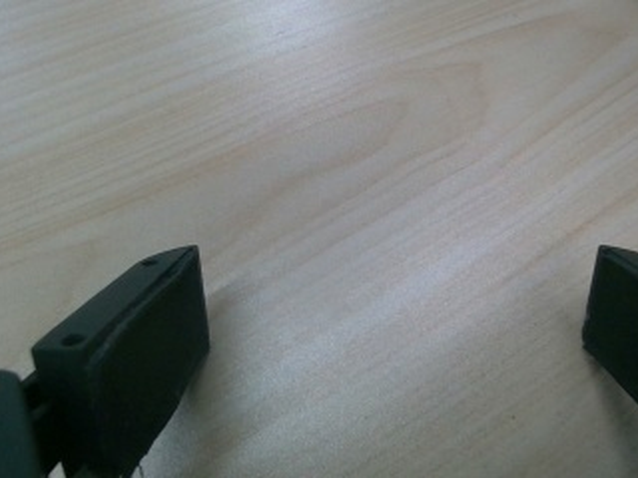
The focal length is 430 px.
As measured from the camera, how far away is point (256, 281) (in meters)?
0.107

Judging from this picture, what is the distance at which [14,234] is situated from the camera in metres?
0.118

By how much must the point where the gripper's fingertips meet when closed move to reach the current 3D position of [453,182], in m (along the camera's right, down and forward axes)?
(0.019, -0.022, 0.006)

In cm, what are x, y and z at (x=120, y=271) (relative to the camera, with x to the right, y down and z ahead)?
(-4.9, 0.8, 11.0)

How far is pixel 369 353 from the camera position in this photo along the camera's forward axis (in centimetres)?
9.7

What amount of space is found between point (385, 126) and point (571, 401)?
8.6 centimetres

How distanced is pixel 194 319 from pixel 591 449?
84 mm

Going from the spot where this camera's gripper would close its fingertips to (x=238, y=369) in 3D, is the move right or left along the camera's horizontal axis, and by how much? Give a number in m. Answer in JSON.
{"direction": "left", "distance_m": 0.036}

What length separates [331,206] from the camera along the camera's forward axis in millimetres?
116

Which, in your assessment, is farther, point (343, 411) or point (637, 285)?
point (343, 411)

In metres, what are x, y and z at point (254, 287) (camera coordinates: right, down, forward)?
(-0.016, 0.012, 0.107)

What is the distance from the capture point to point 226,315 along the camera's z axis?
10.4 cm

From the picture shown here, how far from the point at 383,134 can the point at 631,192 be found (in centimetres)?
7.0

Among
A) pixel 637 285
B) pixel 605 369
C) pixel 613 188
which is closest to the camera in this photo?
pixel 637 285

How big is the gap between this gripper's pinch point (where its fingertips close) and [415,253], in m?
0.007

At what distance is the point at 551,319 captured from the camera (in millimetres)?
98

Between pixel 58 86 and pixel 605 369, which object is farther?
pixel 58 86

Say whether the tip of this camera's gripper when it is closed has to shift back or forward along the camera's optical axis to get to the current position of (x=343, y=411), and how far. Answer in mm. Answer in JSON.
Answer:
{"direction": "back", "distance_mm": 20}

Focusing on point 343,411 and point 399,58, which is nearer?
point 343,411

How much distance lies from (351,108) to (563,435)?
10.2cm

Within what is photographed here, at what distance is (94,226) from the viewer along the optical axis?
11.7 centimetres

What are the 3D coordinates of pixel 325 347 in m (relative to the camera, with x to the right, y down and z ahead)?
(0.002, 0.025, 0.099)

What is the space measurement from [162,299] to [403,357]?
0.053 meters

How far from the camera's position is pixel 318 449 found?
0.089m

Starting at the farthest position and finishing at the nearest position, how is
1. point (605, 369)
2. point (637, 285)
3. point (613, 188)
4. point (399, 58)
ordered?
point (399, 58) > point (613, 188) > point (605, 369) > point (637, 285)

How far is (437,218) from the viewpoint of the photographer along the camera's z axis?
0.112m
